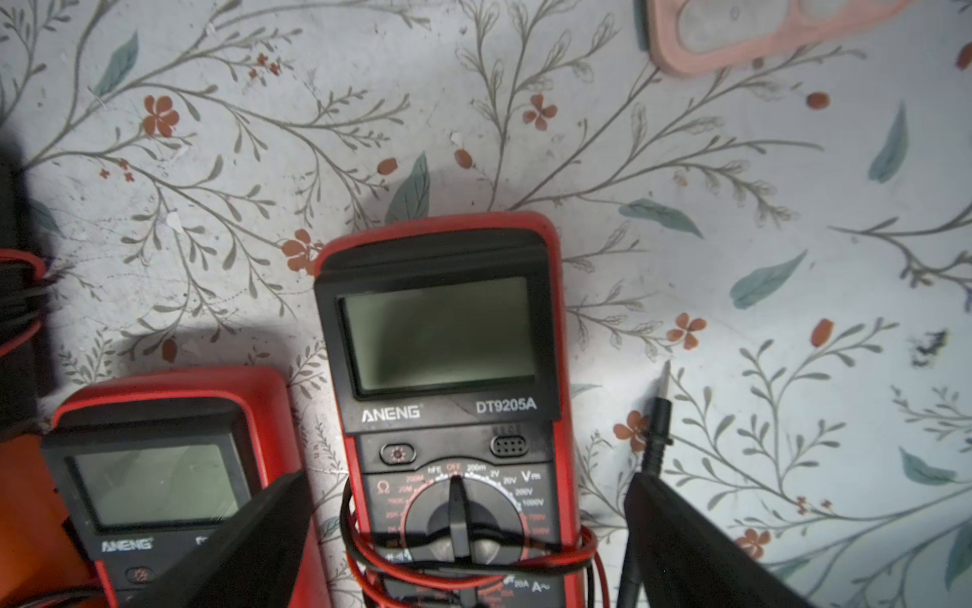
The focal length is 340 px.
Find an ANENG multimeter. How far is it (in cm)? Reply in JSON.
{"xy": [440, 296], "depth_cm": 11.8}
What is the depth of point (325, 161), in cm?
14.2
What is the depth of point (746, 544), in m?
0.16
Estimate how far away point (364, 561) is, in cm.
13.0
